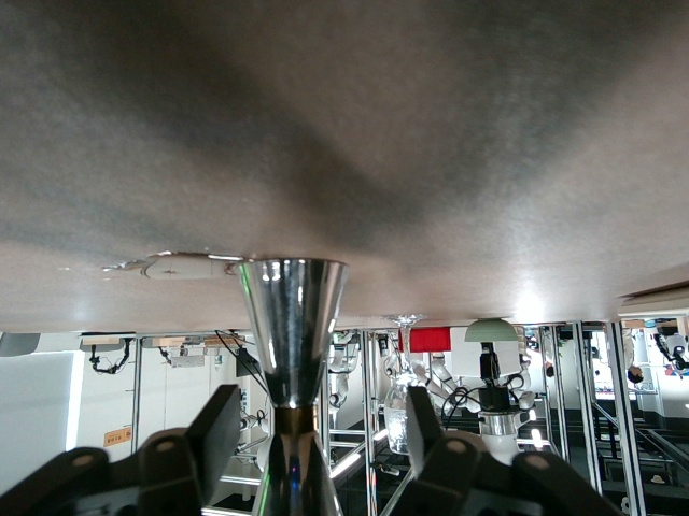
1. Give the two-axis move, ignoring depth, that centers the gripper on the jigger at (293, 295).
0.8 cm to the left, then 5.3 cm up
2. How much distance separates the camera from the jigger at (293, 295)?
14.0 cm
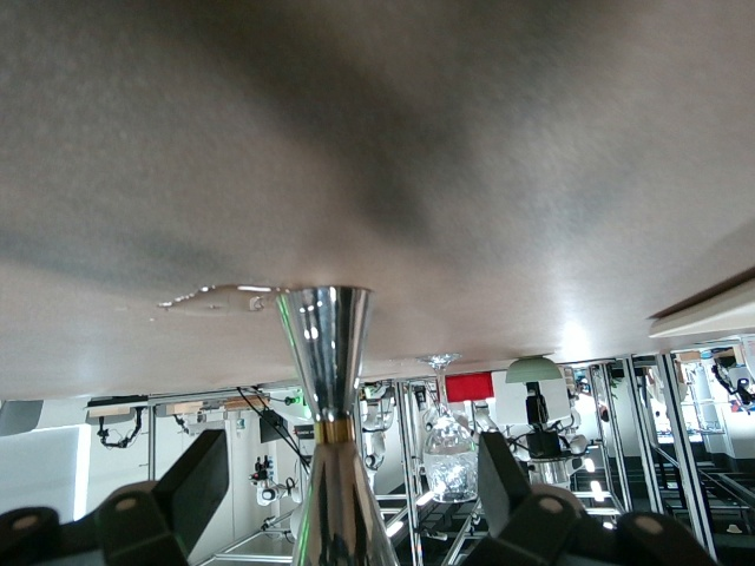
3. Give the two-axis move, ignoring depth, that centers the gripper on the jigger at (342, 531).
0.3 cm to the left, then 1.9 cm down
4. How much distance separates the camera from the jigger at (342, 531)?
15.4 cm
